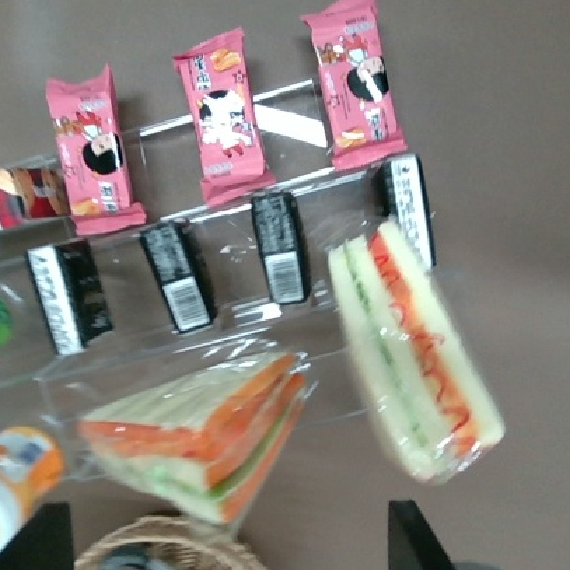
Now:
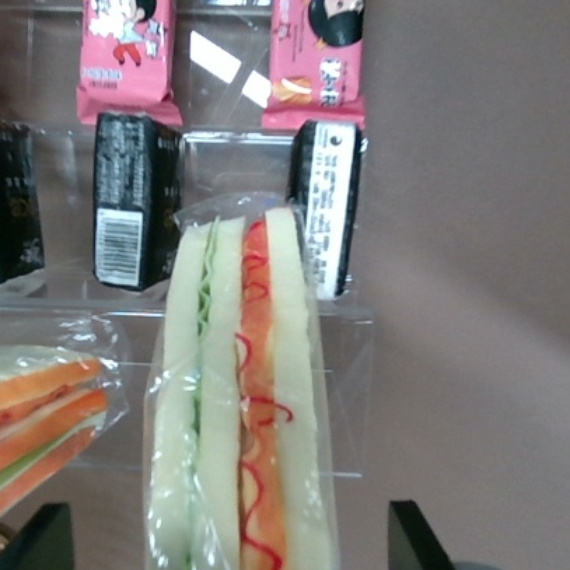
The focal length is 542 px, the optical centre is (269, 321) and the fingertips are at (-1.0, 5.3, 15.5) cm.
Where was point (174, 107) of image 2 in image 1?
[270, 174]
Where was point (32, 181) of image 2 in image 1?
[203, 253]
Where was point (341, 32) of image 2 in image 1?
[373, 89]
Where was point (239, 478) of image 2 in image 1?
[426, 381]
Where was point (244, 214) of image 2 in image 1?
[362, 233]
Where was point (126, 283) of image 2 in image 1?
[294, 299]
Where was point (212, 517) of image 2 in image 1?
[420, 403]
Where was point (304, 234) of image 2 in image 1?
[403, 234]
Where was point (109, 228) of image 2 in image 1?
[276, 267]
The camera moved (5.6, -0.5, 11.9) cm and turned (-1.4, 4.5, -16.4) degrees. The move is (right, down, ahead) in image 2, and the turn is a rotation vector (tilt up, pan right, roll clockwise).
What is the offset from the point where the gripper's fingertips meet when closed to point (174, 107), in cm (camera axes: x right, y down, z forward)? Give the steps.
Match in image 1: (270, 174)
Lens distortion: small
Without the rotation = (270, 174) rotated by (1.4, -4.5, 16.4) degrees = (272, 160)
Parallax in x = 272 - 174 = 98 px
Pixels from centre = 272 - 269 = 3 px
Depth = (focal length · move right - pixels from centre · move ahead) / parallax = (542 · 5.6 - 3 · 11.9) / 98 = (3035.2 - 35.7) / 98 = 2999.5 / 98 = 30.6 cm
Right of the camera = (x - centre x) · depth / focal length = (174 - 269) · 30.6 / 542 = -5.4 cm
Down from the camera = (y - centre y) · depth / focal length = (107 - 321) · 30.6 / 542 = -12.1 cm
From the fingertips = (right, down, depth) - fingertips = (-5.4, -12.1, 30.6) - (-1.0, 5.3, 15.5) = (-4.4, -17.4, 15.1) cm
Between the fingers? no
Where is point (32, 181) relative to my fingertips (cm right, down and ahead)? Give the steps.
Match in image 1: (203, 253)
Lens distortion: small
Without the rotation = (203, 253) rotated by (1.4, -4.5, 16.4) degrees = (184, 217)
Parallax in x = 184 - 32 = 152 px
Pixels from centre = 184 - 269 = -85 px
Depth = (focal length · move right - pixels from centre · move ahead) / parallax = (542 · 5.6 - (-85) · 11.9) / 152 = (3035.2 - (-1011.5)) / 152 = 4046.7 / 152 = 26.6 cm
Right of the camera = (x - centre x) · depth / focal length = (32 - 269) · 26.6 / 542 = -11.6 cm
Down from the camera = (y - centre y) · depth / focal length = (181 - 321) · 26.6 / 542 = -6.9 cm
From the fingertips = (right, down, depth) - fingertips = (-11.6, -6.9, 26.6) - (-1.0, 5.3, 15.5) = (-10.6, -12.2, 11.1) cm
Between the fingers? no
